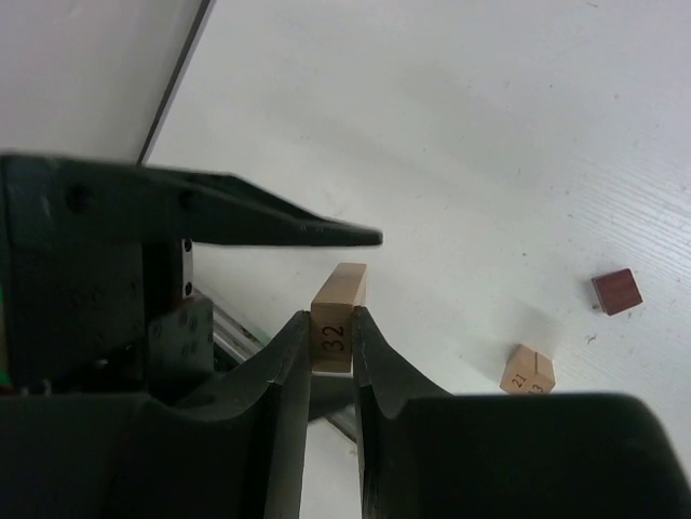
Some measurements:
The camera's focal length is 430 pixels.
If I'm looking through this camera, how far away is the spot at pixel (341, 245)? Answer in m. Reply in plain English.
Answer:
The camera is 0.160 metres from the spot at pixel (341, 245).
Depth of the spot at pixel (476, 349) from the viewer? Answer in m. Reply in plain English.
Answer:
Roughly 0.390 metres.
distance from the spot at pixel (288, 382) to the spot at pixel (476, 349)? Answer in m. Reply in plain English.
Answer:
About 0.336 metres.
